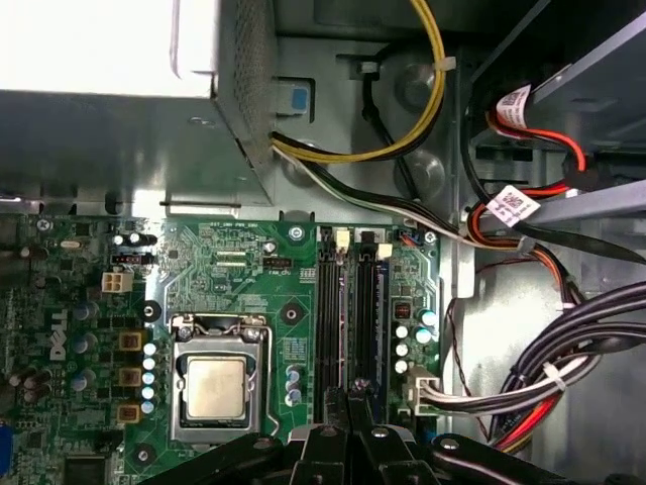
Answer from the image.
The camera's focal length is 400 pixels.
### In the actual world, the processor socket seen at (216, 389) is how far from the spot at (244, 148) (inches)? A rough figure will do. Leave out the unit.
5

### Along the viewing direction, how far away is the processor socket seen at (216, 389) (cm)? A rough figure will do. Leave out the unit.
20

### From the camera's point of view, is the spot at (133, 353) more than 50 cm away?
No

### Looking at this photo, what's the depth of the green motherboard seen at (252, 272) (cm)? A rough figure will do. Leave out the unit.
21

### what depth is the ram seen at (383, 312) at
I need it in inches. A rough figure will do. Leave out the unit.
8

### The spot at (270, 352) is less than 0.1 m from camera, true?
No

